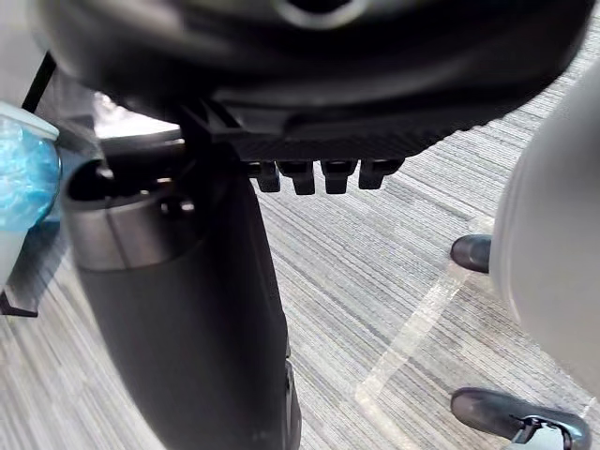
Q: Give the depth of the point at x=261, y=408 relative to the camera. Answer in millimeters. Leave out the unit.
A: 67
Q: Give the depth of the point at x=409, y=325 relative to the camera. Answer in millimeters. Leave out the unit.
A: 544
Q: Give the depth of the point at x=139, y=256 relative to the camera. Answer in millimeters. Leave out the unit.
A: 46
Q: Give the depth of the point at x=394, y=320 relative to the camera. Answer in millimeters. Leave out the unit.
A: 556
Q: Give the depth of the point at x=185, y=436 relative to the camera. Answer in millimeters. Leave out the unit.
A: 63
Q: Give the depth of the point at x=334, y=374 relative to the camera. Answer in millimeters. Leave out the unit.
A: 587
